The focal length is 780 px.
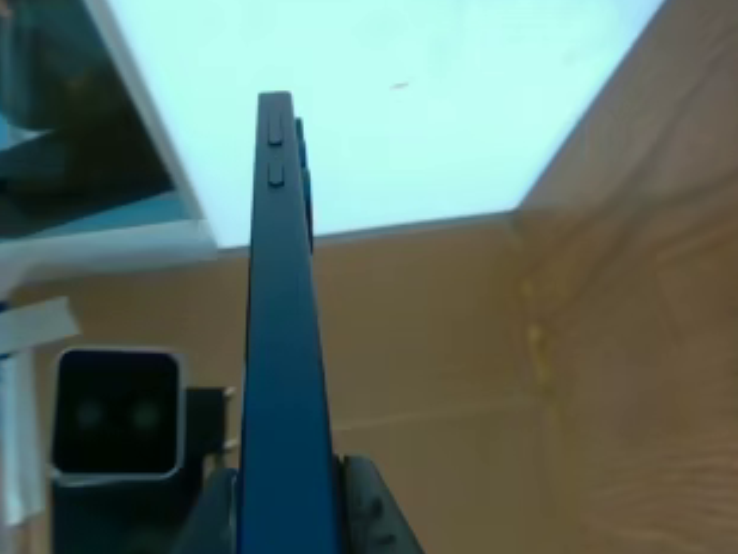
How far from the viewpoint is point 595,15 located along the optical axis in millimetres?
525

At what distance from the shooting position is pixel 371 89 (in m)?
0.585

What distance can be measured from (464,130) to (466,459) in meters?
0.379

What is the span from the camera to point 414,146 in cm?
69.8

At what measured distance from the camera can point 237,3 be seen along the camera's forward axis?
455mm

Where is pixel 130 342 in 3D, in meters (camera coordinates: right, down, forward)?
(-0.271, 0.074, 0.854)

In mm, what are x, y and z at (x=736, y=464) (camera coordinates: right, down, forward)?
(228, 117, 525)

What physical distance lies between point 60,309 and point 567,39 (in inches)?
23.83

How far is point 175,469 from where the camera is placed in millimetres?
239

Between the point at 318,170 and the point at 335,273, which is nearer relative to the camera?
the point at 318,170

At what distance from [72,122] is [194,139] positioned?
127 millimetres

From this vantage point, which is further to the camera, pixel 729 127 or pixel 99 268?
pixel 99 268

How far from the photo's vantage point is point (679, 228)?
0.549m

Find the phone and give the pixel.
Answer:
(280, 345)

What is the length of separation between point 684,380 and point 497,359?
1.088ft

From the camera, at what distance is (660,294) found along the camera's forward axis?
0.591m

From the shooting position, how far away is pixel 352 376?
2.896 ft

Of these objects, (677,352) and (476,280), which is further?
(476,280)
